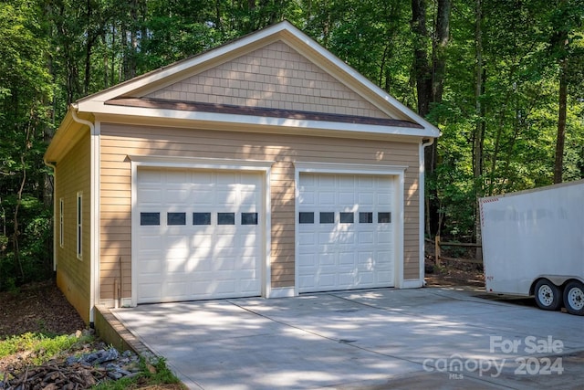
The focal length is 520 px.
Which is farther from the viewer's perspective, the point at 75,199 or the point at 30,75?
the point at 30,75

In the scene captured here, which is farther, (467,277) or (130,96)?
(467,277)

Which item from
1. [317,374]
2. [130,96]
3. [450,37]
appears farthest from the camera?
[450,37]

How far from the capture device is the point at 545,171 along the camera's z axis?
814 inches

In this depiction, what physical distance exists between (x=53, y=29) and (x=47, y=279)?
31.6 feet

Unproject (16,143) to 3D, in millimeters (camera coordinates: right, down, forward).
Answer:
(-9513, -1767, 18078)

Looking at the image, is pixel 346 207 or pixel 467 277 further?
pixel 467 277

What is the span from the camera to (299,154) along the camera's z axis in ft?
35.6

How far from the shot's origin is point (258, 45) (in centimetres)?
1073

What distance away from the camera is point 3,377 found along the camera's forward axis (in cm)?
590

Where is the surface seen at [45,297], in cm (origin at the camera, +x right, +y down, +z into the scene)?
(-687, 284, 1455)

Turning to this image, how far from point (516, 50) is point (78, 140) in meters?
13.4

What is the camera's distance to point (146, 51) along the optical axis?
20.4m

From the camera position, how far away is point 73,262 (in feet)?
38.7

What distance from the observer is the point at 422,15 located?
2048 cm

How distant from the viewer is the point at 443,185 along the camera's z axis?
1916cm

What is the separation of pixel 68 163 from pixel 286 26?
20.8 feet

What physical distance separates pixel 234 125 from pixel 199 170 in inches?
42.8

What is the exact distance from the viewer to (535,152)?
2047 cm

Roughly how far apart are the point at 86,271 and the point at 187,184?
247 cm

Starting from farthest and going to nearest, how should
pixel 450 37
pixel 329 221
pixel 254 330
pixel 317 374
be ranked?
pixel 450 37 → pixel 329 221 → pixel 254 330 → pixel 317 374

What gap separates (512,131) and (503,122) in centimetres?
177

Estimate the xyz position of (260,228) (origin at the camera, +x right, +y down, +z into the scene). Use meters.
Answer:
(-0.64, 0.69, 10.62)
